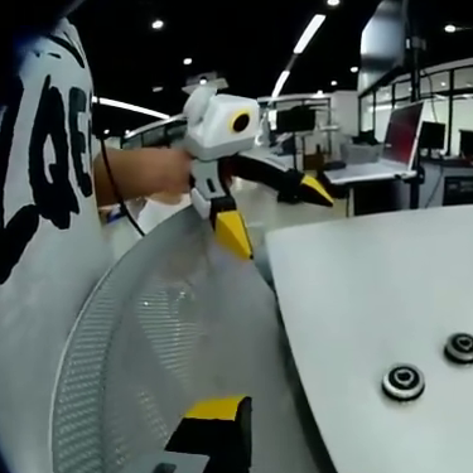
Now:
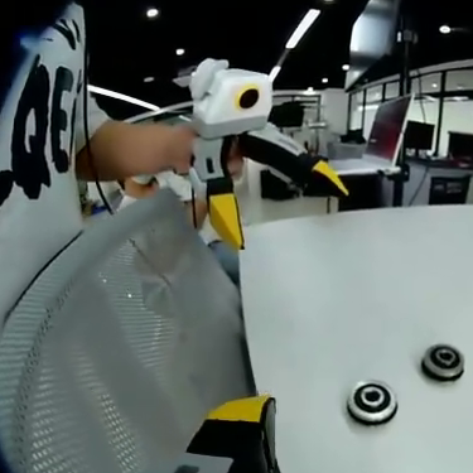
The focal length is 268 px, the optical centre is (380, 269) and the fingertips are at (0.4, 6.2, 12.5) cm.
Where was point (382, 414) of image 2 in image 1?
[413, 391]
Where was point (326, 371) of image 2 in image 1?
[360, 357]
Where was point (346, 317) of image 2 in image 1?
[373, 311]
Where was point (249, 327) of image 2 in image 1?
[286, 325]
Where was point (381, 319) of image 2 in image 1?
[405, 312]
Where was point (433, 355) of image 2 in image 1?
[454, 341]
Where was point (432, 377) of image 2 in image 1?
[453, 361]
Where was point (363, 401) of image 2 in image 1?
[397, 381]
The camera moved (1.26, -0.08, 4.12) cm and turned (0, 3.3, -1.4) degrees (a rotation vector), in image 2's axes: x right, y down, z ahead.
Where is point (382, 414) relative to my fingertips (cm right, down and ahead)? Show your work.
Match in image 1: (413, 391)
Lens distortion: too large to triangulate
Estimated depth ≈ 19.3 cm
Right of the camera ≈ 0.2 cm
Down from the camera ≈ 11.7 cm
Offset = (right, down, depth) − fingertips = (0.2, 11.7, 19.3) − (0.4, 6.2, 12.5) = (-0.2, 5.5, 6.8) cm
Is that point where the fingertips would close? no
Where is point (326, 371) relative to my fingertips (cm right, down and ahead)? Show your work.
Match in image 1: (360, 357)
Lens distortion: too large to triangulate
Estimated depth ≈ 25.0 cm
Right of the camera ≈ -5.5 cm
Down from the camera ≈ 10.2 cm
Offset = (right, down, depth) − fingertips = (-5.5, 10.2, 25.0) − (0.4, 6.2, 12.5) = (-5.9, 4.0, 12.5) cm
Is that point where the fingertips would close? no
